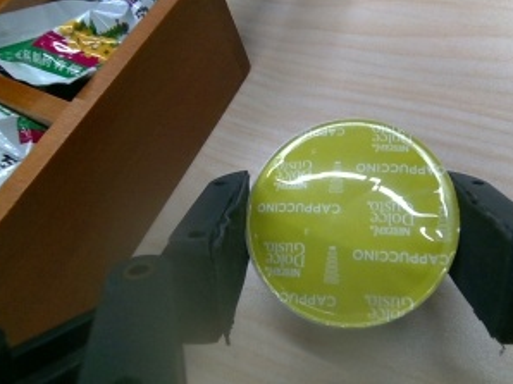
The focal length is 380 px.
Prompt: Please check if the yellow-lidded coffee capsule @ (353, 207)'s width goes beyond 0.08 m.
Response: No.

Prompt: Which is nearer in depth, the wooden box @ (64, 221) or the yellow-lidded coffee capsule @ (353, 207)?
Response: The yellow-lidded coffee capsule.

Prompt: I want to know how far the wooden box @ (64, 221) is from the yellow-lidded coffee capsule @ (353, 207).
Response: 8.4 cm.

